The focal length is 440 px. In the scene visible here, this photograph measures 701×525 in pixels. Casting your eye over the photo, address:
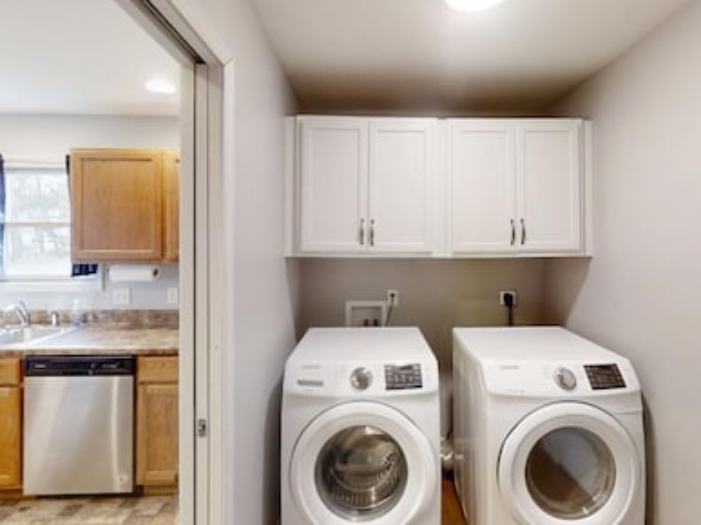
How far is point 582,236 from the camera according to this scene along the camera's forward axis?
7.55 feet

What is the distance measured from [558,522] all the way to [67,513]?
8.29ft

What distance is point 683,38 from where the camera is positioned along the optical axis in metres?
1.51

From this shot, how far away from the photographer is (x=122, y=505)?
2.66 metres

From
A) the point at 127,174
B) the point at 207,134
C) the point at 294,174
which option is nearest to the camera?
the point at 207,134

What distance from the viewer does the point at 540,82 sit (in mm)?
2321

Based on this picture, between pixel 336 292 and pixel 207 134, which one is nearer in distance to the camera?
pixel 207 134

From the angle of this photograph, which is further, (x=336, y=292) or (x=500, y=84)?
(x=336, y=292)

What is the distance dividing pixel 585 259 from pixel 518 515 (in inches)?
52.9

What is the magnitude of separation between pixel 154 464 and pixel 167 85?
7.12ft

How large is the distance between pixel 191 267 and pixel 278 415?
102 cm

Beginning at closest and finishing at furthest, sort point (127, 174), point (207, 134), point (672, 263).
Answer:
point (207, 134), point (672, 263), point (127, 174)

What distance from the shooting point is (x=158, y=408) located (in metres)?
2.62

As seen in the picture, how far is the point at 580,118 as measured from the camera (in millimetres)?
2345

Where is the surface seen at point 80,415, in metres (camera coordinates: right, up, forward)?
(-1.49, -0.84, 2.62)

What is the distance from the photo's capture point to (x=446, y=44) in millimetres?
1875

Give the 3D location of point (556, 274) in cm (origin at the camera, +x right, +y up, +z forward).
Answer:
(131, -7, 268)

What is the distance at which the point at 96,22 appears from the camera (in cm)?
185

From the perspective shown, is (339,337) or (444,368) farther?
(444,368)

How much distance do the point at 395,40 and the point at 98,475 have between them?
280 centimetres

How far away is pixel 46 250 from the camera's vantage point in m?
3.25

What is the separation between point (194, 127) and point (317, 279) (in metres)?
1.65

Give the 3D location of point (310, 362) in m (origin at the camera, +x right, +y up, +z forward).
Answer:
(-0.16, -0.41, 1.89)
